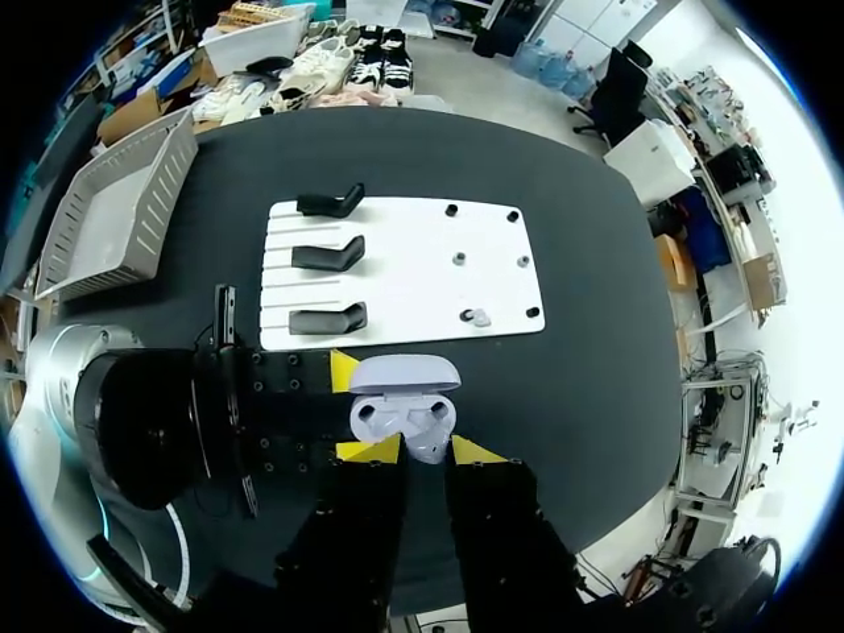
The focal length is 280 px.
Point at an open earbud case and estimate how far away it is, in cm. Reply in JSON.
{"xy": [401, 420], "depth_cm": 11.2}
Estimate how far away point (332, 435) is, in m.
0.125
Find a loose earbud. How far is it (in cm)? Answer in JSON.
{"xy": [478, 318], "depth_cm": 24.5}
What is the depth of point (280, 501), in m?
0.212
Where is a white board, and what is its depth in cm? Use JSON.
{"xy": [409, 272], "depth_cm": 27.1}
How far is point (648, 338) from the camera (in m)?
0.364
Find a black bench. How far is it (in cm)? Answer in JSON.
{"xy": [580, 236], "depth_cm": 35.3}
